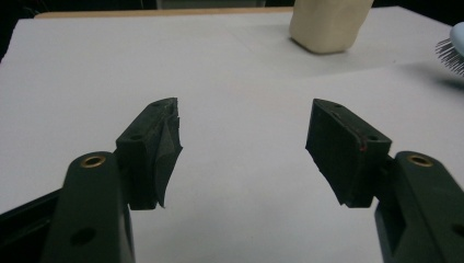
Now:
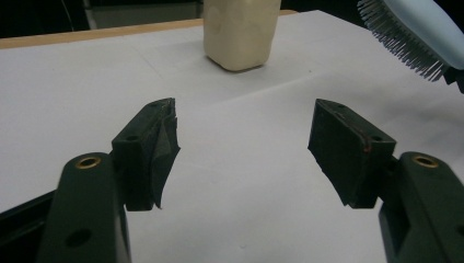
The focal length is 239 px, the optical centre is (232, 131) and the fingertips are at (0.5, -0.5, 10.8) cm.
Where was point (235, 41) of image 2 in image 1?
[328, 22]
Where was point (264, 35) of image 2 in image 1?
[354, 22]
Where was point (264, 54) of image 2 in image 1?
[350, 40]
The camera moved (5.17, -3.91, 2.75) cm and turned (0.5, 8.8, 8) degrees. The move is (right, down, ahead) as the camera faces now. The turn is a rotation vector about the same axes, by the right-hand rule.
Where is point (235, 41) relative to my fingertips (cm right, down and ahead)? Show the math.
Match in image 1: (328, 22)
Lens distortion: small
Corrected for the turn = (328, 22) rotated by (-0.5, -8.8, -8) degrees = (272, 20)
Parallax in x = 272 - 235 = 37 px
Pixels from centre = 272 - 232 = 40 px
Depth = (focal length * move right - pixels from centre * move ahead) / parallax = (239 * 5.17 - 40 * 2.75) / 37 = (1235.63 - 110) / 37 = 1125.63 / 37 = 30.4 cm
Right of the camera ≈ 0.5 cm
Down from the camera ≈ -11.6 cm
Offset = (right, down, depth) - fingertips = (0.5, -11.6, 30.4) - (0.5, -0.5, 10.8) = (0.0, -11.1, 19.6) cm
If I closed now, would that point be between the fingertips? no
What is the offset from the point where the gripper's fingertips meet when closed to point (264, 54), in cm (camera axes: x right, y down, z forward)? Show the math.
Match in image 1: (350, 40)
Lens distortion: small
Corrected for the turn = (350, 40) rotated by (-0.5, -8.8, -8) degrees = (295, 35)
Parallax in x = 295 - 264 = 31 px
Pixels from centre = 295 - 232 = 63 px
Depth = (focal length * move right - pixels from centre * move ahead) / parallax = (239 * 5.17 - 63 * 2.75) / 31 = (1235.63 - 173.25) / 31 = 1062.38 / 31 = 34.3 cm
Right of the camera ≈ 4.6 cm
Down from the camera ≈ -11.2 cm
Offset = (right, down, depth) - fingertips = (4.6, -11.2, 34.3) - (0.5, -0.5, 10.8) = (4.1, -10.7, 23.5) cm
If I closed now, would that point be between the fingertips? no
